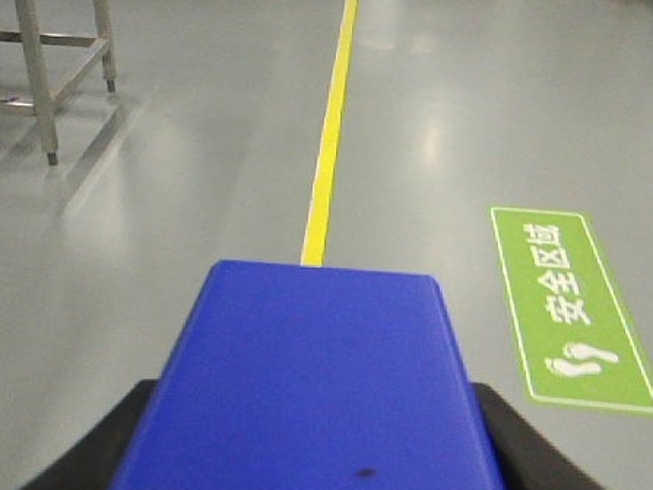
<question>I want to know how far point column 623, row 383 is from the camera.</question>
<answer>Somewhere near 1.55 meters.</answer>
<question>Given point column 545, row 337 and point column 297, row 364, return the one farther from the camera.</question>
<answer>It's point column 545, row 337.</answer>
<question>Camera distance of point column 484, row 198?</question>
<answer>The camera is 2.16 meters from point column 484, row 198.</answer>
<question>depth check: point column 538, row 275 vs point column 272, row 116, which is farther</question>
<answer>It would be point column 272, row 116.</answer>
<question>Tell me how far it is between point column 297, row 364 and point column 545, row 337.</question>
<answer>About 1.64 meters.</answer>
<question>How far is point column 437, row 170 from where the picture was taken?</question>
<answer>Maybe 2.29 meters.</answer>
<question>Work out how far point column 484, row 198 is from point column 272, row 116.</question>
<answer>It's about 0.82 meters.</answer>
